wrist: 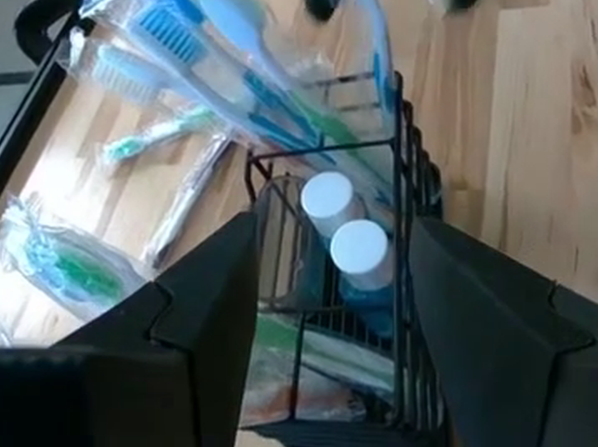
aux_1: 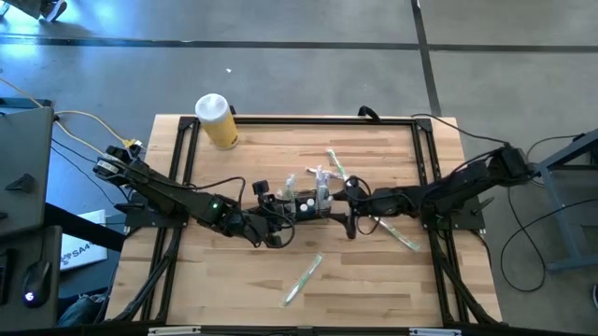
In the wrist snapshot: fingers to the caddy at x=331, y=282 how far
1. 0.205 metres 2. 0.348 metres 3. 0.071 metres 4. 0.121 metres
4
